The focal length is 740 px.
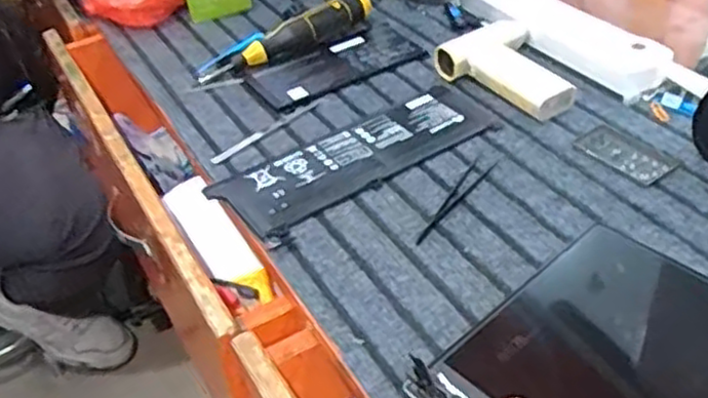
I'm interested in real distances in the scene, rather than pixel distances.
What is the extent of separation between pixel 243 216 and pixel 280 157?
87 millimetres

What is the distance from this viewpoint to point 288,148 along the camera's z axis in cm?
70.7

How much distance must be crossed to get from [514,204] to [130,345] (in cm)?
111.4

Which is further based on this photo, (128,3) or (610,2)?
(610,2)

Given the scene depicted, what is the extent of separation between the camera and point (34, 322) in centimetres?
142.3

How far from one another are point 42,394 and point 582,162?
1.304 m

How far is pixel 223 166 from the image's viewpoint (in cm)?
69.3

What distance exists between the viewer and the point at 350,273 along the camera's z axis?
22.44 inches

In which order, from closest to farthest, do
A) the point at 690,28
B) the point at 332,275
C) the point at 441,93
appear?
the point at 332,275
the point at 441,93
the point at 690,28

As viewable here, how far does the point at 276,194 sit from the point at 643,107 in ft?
1.181

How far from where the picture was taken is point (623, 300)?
99.5 centimetres

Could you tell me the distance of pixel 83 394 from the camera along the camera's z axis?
60.87 inches

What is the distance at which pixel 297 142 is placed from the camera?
0.715m

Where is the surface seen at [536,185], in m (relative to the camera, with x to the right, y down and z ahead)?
(0.155, -0.012, 0.632)

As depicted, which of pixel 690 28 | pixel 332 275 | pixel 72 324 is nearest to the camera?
pixel 332 275

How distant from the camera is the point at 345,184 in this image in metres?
0.648

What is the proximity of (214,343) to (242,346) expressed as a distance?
105.6cm

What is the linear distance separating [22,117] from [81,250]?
11.32 inches

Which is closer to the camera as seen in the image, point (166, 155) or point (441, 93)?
point (441, 93)

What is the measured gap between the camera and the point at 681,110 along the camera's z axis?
0.700 metres

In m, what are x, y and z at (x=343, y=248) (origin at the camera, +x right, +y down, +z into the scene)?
(-0.009, 0.039, 0.590)

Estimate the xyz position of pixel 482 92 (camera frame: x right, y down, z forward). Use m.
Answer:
(0.132, -0.109, 0.756)

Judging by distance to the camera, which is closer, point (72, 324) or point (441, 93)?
point (441, 93)
